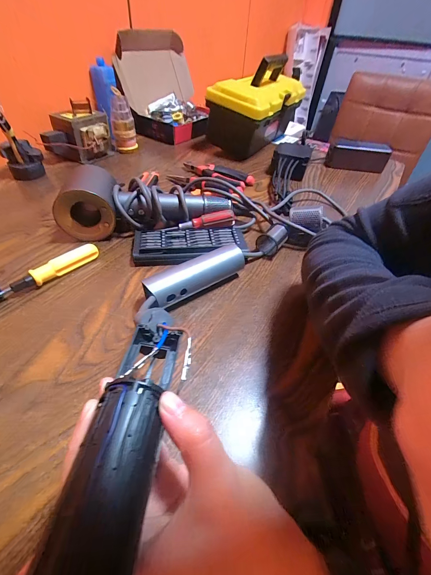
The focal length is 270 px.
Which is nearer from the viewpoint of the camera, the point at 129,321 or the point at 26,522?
the point at 26,522

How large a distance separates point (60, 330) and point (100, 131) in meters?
0.473

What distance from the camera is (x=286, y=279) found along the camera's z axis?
14.02 inches

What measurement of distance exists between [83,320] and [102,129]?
46.5 cm

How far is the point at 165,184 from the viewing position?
529 millimetres

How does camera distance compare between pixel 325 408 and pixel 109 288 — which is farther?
pixel 109 288

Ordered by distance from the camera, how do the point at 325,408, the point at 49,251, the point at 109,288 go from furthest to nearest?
the point at 49,251, the point at 109,288, the point at 325,408

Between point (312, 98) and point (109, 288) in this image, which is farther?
point (312, 98)

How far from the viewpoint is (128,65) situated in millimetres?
719

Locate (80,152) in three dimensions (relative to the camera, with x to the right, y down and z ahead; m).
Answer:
(-0.285, -0.285, 0.567)

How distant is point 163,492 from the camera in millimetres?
143

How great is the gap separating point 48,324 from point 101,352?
7.1cm

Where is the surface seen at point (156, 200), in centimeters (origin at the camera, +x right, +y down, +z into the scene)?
(-8.6, -12.7, 38.9)

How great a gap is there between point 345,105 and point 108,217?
1.102 metres

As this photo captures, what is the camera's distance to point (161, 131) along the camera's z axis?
676mm

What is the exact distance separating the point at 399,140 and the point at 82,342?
49.90 inches

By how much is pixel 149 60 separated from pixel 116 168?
0.357 m

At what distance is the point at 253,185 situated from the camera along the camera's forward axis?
0.541 m

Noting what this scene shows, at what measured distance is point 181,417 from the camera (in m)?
0.126

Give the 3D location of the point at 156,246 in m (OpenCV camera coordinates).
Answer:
(-0.081, -0.056, 0.367)

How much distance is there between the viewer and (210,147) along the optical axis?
68.7cm

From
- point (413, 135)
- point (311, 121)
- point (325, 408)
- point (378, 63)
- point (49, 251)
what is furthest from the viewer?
point (311, 121)

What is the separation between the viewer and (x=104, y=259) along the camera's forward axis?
14.21 inches
